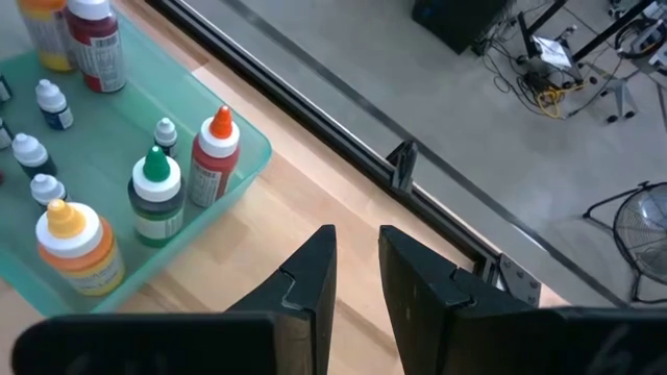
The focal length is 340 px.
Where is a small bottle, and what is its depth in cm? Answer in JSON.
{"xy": [31, 154], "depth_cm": 22.6}
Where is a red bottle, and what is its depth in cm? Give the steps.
Position in the image: (216, 150)
Edge pixels: (191, 154), (238, 159)
Size in pixels = sqrt((238 - 191)^2 + (159 - 154)^2) = 47 px
Real size: about 3.3 cm
Distance = focal length * real size / size in pixels = 340 * 3.3 / 47 = 23.9 cm
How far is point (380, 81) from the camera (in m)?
2.009
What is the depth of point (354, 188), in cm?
38.6
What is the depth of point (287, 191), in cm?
34.9
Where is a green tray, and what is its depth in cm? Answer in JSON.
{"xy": [96, 150], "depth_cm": 29.2}
